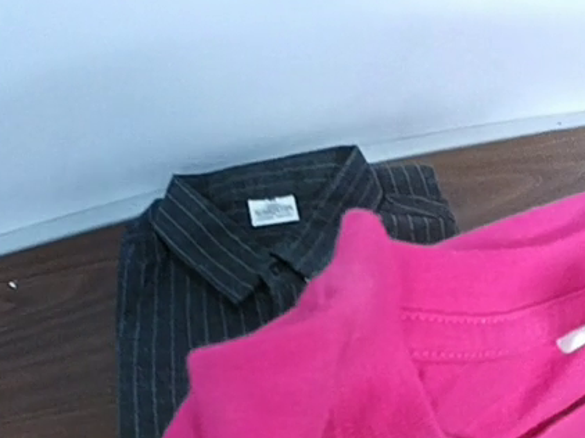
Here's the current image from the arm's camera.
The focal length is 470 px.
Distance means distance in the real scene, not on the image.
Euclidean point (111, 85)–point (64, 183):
10.4 cm.
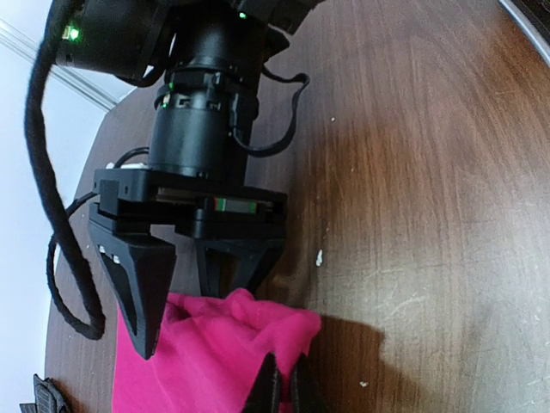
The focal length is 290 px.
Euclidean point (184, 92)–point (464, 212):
15.7 cm.
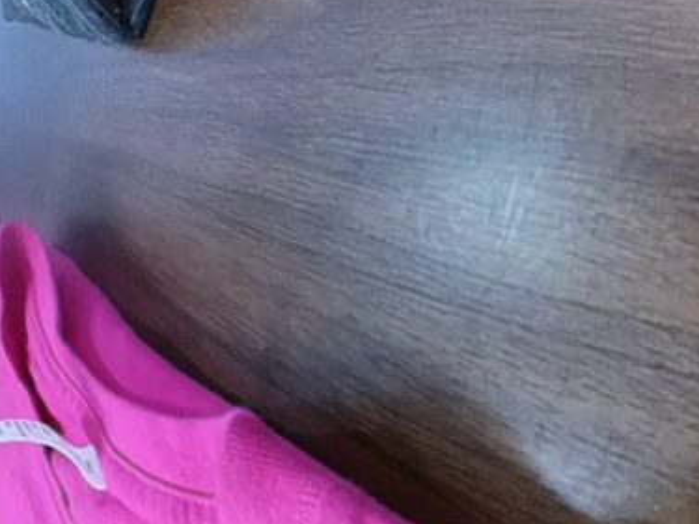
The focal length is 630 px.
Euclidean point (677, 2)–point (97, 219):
19.9 cm.
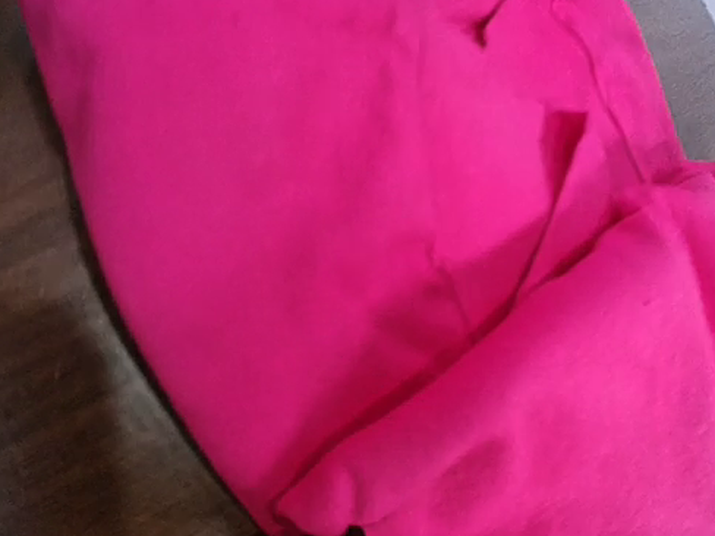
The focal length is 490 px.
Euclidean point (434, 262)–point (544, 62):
10.2 cm.
